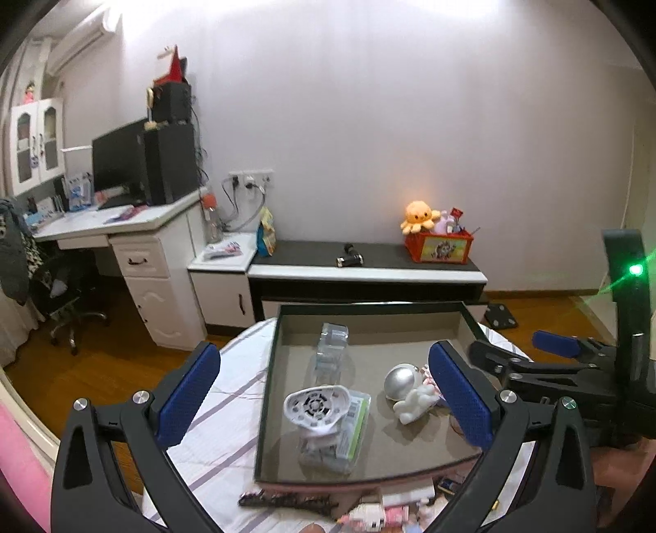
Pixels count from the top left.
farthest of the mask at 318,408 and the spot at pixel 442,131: spot at pixel 442,131
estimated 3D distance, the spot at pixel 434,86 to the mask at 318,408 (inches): 57.0
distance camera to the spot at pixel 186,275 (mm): 1069
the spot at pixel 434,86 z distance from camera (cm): 96.5
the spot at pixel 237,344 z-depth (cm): 34.7
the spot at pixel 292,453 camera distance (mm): 209
